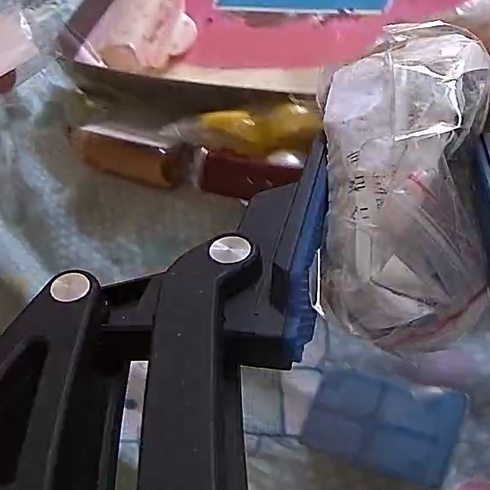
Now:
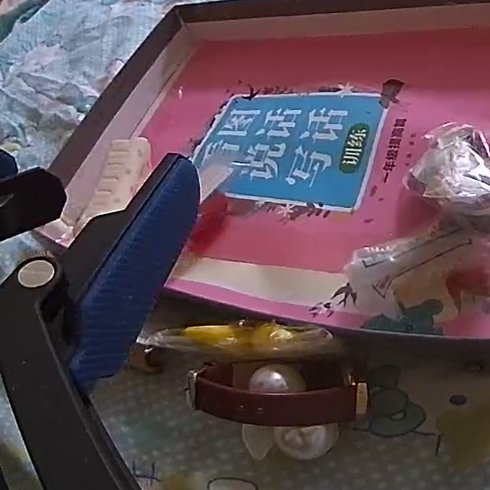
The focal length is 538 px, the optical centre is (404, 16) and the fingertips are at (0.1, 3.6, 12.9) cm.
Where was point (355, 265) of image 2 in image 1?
[382, 44]
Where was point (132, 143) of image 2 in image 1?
out of view
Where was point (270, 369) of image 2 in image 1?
[285, 152]
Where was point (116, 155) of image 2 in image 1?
out of view
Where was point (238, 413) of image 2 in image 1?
[245, 188]
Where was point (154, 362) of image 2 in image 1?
[171, 173]
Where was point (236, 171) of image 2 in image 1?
out of view
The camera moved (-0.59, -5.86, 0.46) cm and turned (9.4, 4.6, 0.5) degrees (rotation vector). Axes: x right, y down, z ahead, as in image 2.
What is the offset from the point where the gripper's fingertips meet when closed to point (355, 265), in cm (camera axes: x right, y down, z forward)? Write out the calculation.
Match in image 1: (382, 44)
Lens distortion: too large to triangulate
Estimated depth ≈ 21.5 cm
Right of the camera ≈ -2.1 cm
Down from the camera ≈ 10.8 cm
Offset = (right, down, depth) − fingertips = (-2.1, 10.8, 21.5) − (0.1, 3.6, 12.9) = (-2.2, 7.2, 8.6) cm
Between the fingers? no
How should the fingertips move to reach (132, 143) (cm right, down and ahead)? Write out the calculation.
Match in image 1: out of view, so can't triangulate
Estimated depth ≈ 29.2 cm
Right of the camera ≈ -16.6 cm
Down from the camera ≈ 7.8 cm
Offset = (right, down, depth) − fingertips = (-16.6, 7.8, 29.2) − (0.1, 3.6, 12.9) = (-16.7, 4.2, 16.3) cm
Between the fingers? no
